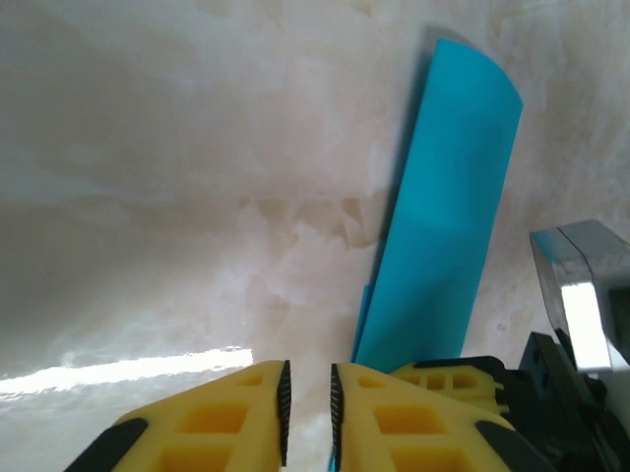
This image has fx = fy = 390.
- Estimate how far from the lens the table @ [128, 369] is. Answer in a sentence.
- It's 112mm away.
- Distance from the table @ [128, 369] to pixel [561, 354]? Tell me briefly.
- Straight line: 174mm.
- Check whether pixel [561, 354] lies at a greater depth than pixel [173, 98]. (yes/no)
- yes
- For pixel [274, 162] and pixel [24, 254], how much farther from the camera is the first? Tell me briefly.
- Just about 35mm.
